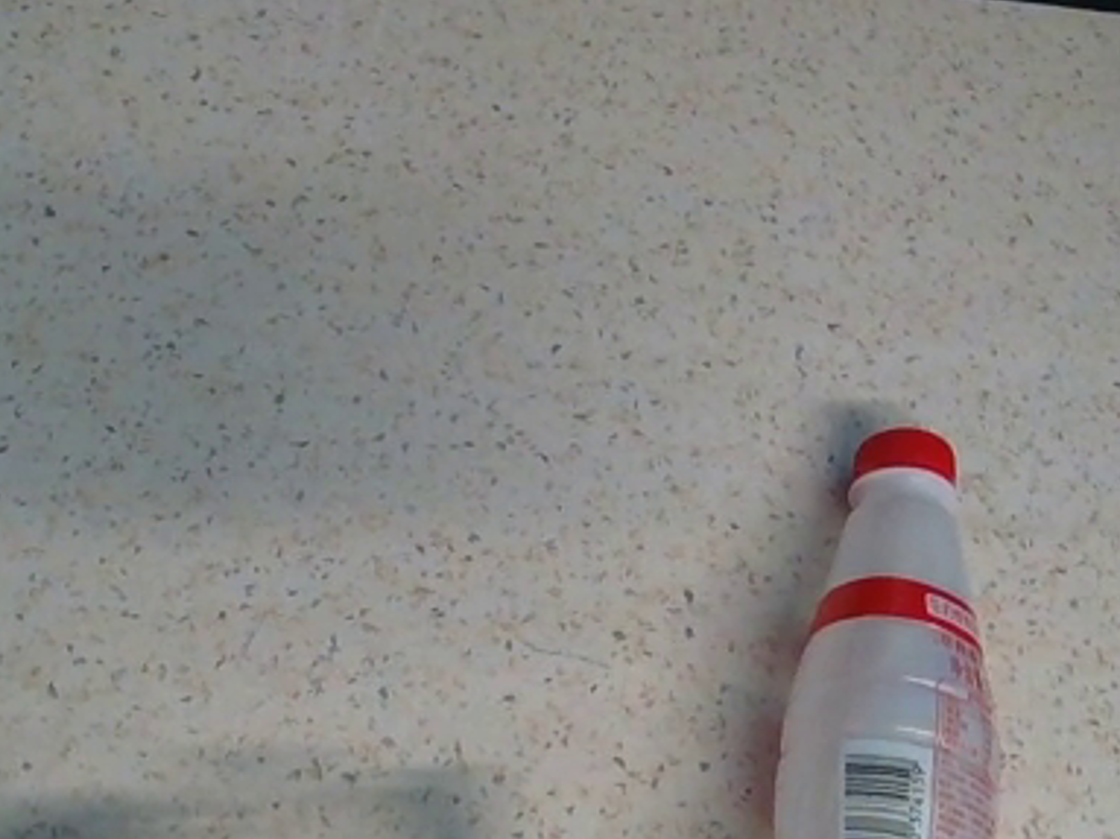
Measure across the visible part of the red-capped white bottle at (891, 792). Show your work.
Physical size: about 5.1 cm
Edges: (780, 784), (993, 801)
Size in pixels = sqrt((993 - 780)^2 + (801 - 784)^2) = 214 px
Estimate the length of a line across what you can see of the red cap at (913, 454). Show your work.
Physical size: about 2.8 cm
Edges: (858, 451), (954, 457)
Size in pixels = sqrt((954 - 858)^2 + (457 - 451)^2) = 96 px
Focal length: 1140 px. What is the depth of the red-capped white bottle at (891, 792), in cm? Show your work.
Depth = focal length * physical size / size in pixels = 1140 * 5.1 / 214 = 27.2 cm
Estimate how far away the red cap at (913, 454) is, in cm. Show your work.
Depth = focal length * physical size / size in pixels = 1140 * 2.8 / 96 = 33.2 cm
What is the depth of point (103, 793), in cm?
29.8
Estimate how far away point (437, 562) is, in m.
0.337
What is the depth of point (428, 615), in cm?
33.0
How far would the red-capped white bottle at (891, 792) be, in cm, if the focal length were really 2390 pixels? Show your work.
Depth = focal length * physical size / size in pixels = 2390 * 5.1 / 214 = 57.0 cm
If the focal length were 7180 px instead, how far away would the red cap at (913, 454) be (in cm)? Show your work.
Depth = focal length * physical size / size in pixels = 7180 * 2.8 / 96 = 209.4 cm
